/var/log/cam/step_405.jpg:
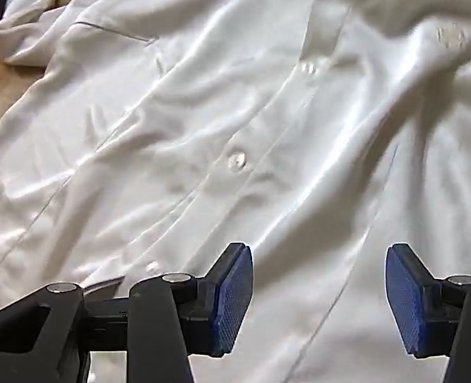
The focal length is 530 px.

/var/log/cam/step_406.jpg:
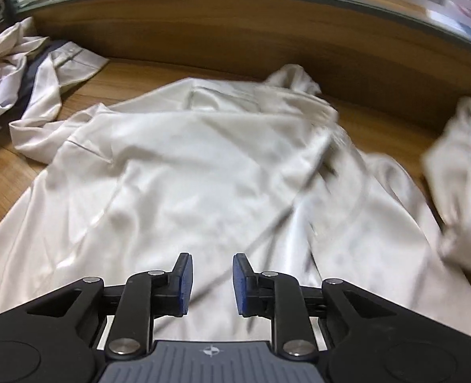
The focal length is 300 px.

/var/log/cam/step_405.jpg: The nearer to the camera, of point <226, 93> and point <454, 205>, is point <454, 205>.
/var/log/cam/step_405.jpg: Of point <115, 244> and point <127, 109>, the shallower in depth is point <115, 244>.
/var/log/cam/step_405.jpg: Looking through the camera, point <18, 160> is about 411 millimeters away.
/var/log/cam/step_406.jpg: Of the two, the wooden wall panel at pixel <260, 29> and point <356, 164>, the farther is the wooden wall panel at pixel <260, 29>.
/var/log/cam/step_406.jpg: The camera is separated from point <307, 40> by 329 millimeters.
